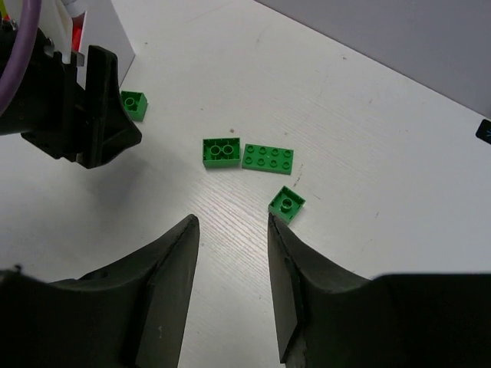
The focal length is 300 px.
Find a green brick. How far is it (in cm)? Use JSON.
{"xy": [259, 157], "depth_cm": 38.6}
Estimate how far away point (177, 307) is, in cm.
10.3
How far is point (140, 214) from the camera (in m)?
0.376
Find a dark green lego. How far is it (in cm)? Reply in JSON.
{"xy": [287, 203], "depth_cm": 36.4}
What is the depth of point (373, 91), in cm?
42.8
